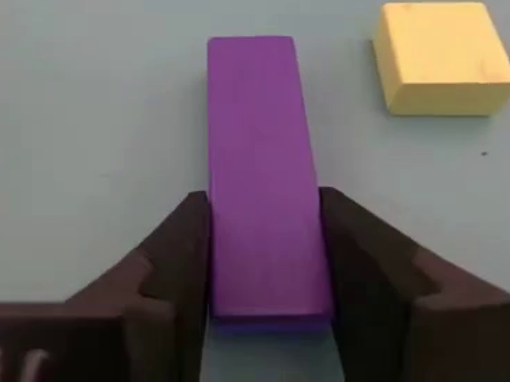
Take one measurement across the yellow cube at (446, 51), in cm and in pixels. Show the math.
Real span ≈ 3.3 cm
Opposite edges: (446, 2), (446, 116)
Span in pixels = 116 − 2 = 114 px
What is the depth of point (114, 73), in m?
0.13
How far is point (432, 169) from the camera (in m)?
0.11
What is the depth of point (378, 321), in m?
0.07
